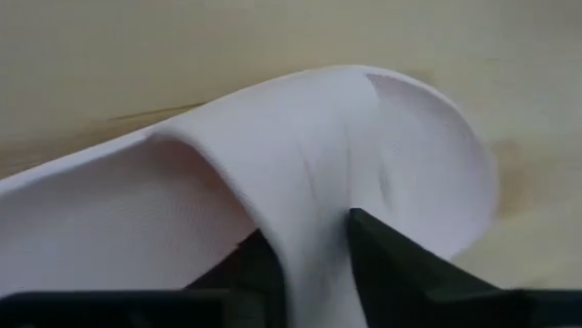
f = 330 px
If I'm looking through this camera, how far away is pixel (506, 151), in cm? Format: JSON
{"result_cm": 20.1}
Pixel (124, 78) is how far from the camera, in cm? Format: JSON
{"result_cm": 12.6}
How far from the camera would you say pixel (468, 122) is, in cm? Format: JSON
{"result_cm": 18.6}
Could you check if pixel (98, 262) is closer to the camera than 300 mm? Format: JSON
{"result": true}
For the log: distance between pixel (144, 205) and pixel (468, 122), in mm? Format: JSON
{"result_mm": 173}
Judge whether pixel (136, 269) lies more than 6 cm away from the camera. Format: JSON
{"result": true}
